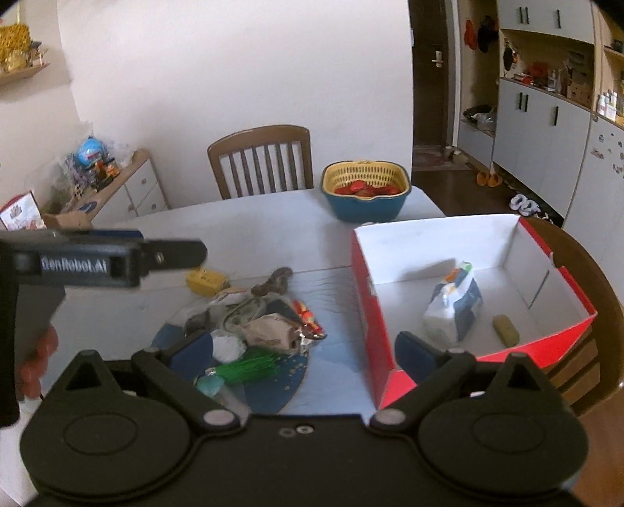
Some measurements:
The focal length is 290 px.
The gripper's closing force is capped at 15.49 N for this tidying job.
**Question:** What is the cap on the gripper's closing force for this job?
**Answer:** The closing force is capped at 15.49 N.

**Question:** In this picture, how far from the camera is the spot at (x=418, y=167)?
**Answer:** 2438 millimeters

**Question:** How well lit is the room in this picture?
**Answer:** The room is brightly lit, and the things on the table are easy to see.

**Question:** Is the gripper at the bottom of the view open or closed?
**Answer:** The gripper is open, with its two jaws spread apart.

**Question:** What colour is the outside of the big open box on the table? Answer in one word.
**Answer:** Red

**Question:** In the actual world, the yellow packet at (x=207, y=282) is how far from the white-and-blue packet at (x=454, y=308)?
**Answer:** 359 millimeters

